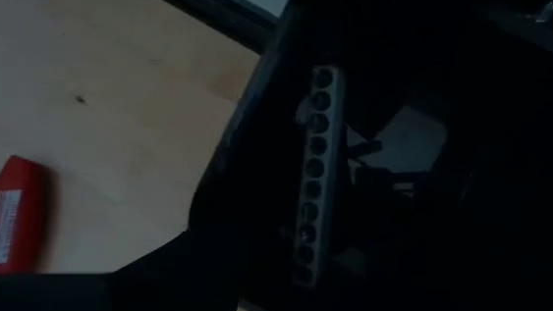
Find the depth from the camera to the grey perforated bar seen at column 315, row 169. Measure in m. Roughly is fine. 0.10
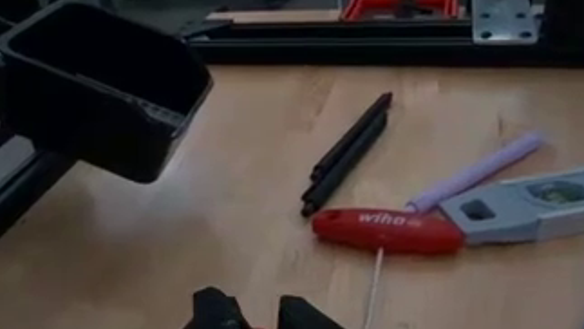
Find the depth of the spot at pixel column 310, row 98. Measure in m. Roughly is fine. 0.52
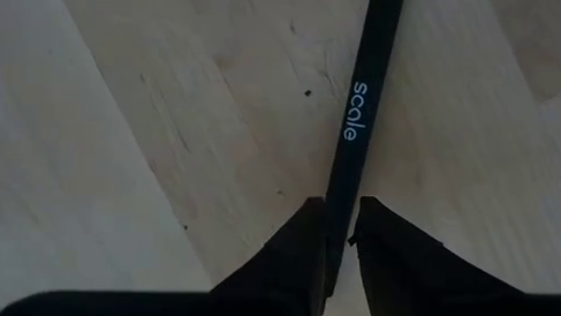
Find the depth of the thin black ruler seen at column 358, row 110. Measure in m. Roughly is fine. 0.11
